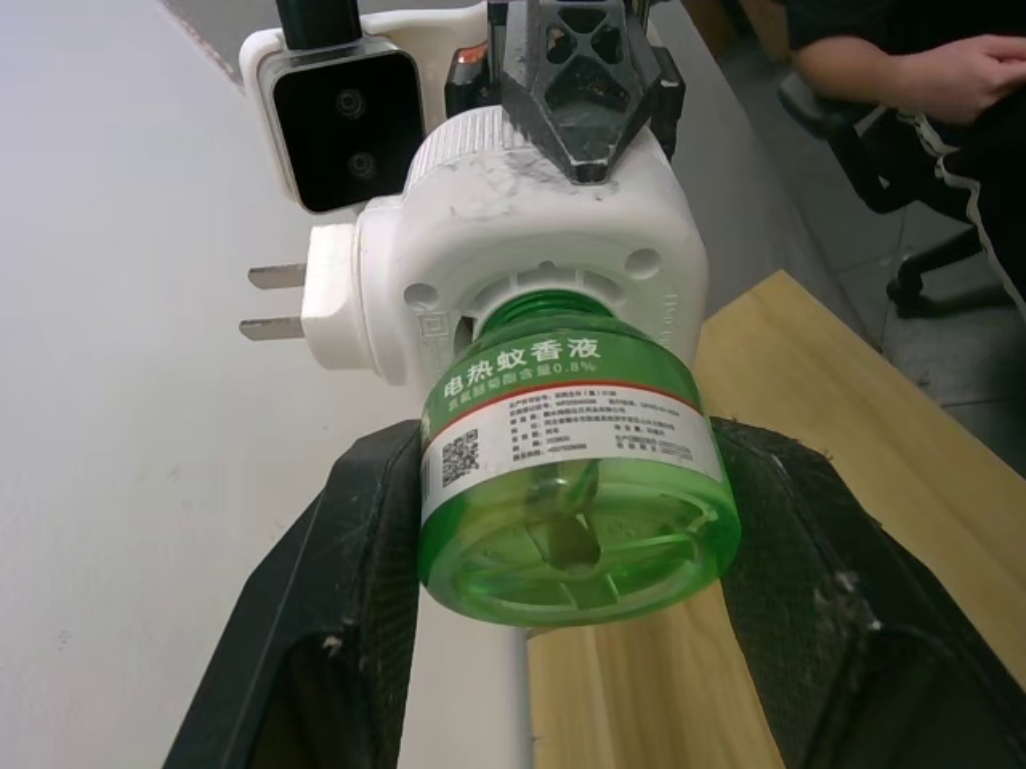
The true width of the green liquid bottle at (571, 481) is 37 millimetres.
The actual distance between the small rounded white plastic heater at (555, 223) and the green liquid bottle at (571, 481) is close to 43 millimetres.
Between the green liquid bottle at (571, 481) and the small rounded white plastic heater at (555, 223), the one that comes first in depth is the green liquid bottle.
